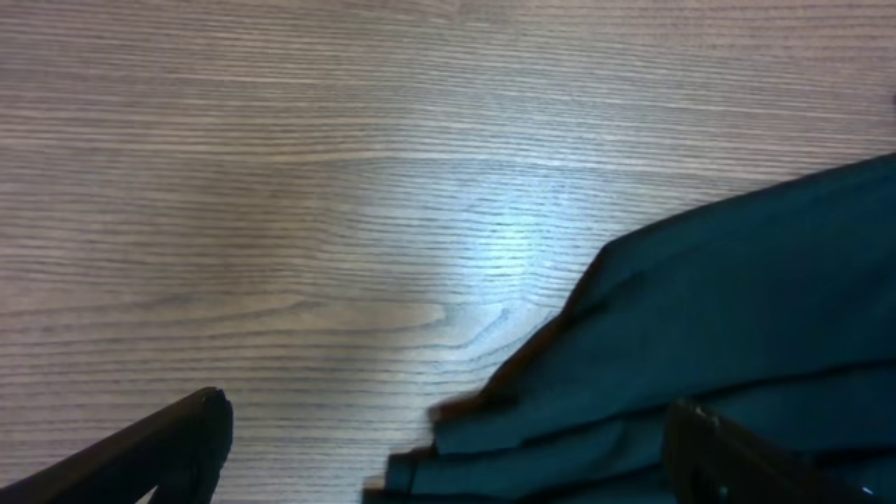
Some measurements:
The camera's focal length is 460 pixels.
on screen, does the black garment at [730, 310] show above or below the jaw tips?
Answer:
The black garment at [730, 310] appears above the jaw tips in the picture.
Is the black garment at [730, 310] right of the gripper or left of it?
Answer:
Confirmed: right.
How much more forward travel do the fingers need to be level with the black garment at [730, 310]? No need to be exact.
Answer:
0.18 m.
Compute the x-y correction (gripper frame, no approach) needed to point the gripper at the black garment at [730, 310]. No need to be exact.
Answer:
It's 0.18 m right and 0.09 m down.
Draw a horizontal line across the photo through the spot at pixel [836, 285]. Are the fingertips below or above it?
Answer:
In the photo, the fingertips are below the spot at pixel [836, 285].
